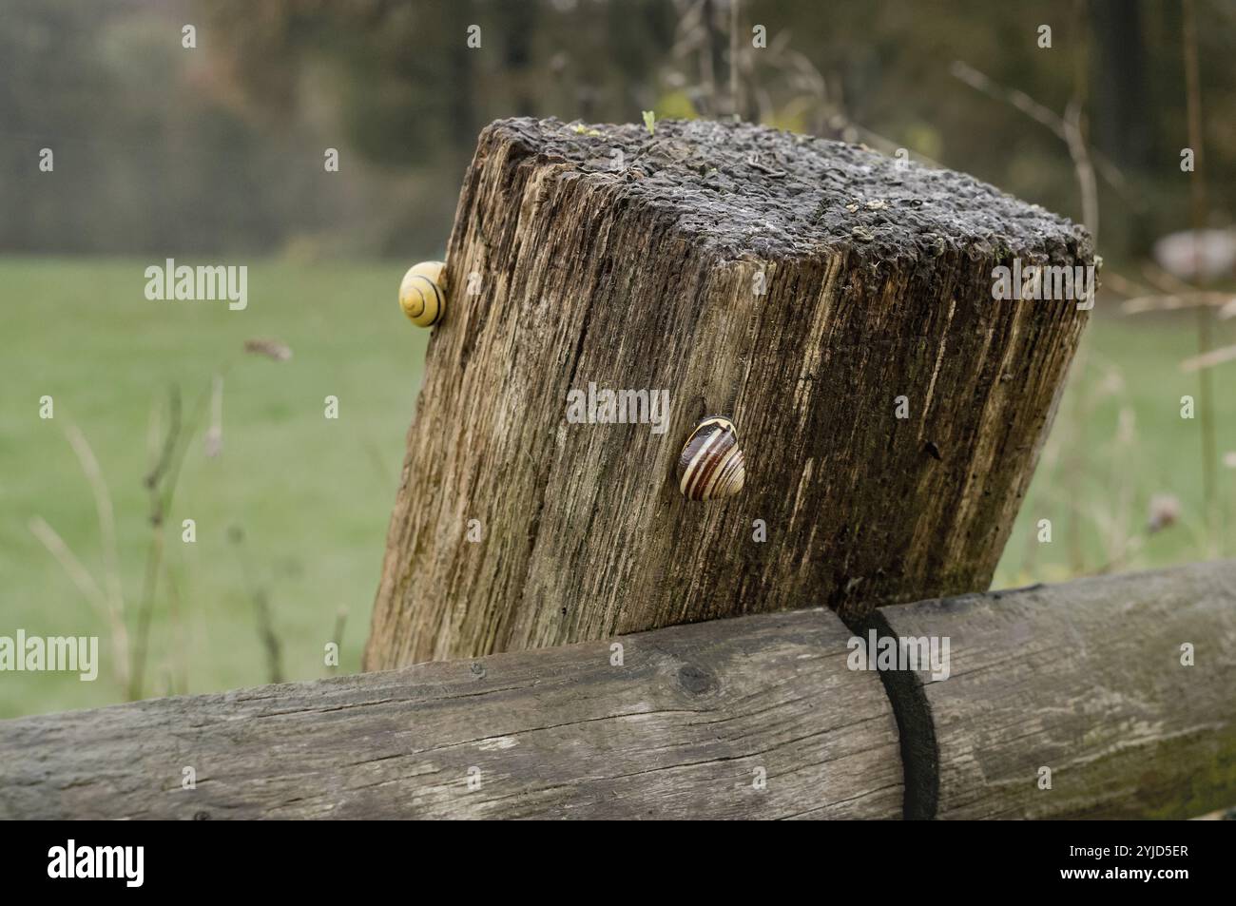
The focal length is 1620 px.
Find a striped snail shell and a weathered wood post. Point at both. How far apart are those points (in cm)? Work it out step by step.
Striped snail shell: at (711, 461), depth ≈ 37.0 cm
Weathered wood post: at (742, 341), depth ≈ 37.2 cm
Offset in the image plane ≈ 2.8 cm
Depth offset = 37.2 - 37.0 = 0.2 cm
Total distance = √(offset in the image plane² + depth offset²) = √(2.8² + 0.2²) = 2.8 cm
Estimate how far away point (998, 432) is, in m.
0.42
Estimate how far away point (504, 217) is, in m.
0.41
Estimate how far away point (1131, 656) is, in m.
0.45
